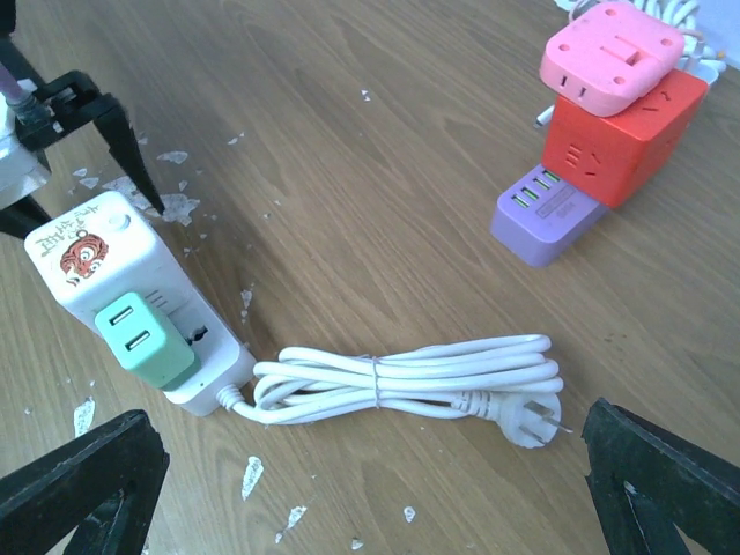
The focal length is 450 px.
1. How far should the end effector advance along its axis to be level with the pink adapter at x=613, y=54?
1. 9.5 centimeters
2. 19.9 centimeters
2. 19.9 centimeters
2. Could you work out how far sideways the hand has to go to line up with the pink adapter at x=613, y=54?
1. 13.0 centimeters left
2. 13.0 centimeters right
2. 13.0 centimeters right
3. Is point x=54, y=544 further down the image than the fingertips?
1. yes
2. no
1. yes
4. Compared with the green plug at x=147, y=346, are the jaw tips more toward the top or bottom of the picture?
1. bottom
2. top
1. bottom
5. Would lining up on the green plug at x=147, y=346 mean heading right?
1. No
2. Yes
1. No
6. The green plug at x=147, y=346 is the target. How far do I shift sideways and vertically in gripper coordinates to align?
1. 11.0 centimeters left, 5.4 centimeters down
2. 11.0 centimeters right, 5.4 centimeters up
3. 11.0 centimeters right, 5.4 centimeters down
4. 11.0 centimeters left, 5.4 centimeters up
1. 11.0 centimeters left, 5.4 centimeters down
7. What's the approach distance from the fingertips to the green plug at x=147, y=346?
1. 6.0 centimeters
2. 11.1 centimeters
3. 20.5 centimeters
2. 11.1 centimeters
